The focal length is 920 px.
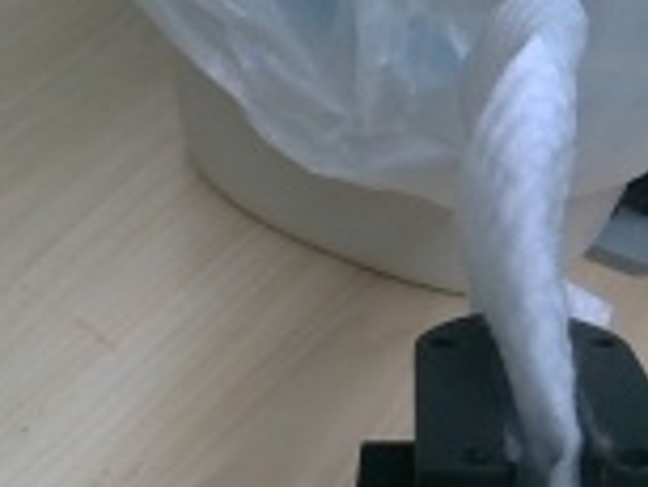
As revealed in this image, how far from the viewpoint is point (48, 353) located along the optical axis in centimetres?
33.5

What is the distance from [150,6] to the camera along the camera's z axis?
0.25m

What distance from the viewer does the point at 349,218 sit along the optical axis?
0.34 m

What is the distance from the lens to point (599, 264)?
0.37 m

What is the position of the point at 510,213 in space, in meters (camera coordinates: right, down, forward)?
(0.020, -0.003, 0.097)

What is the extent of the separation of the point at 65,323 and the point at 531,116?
10.71 inches

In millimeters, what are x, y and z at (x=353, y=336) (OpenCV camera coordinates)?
(12, 36, 345)

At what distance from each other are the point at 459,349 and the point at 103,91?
334mm

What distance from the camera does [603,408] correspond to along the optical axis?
0.282 feet

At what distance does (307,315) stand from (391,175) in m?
0.11

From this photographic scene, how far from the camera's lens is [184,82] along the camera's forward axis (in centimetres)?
34.8

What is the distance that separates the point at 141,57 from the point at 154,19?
17.9 centimetres

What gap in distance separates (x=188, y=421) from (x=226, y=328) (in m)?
0.04

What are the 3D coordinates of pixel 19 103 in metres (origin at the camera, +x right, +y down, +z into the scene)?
(-0.125, -0.057, 0.406)

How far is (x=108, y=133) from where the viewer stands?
0.40 m

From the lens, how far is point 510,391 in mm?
93

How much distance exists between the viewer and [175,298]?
0.35 meters

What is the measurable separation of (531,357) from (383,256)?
25.9 cm
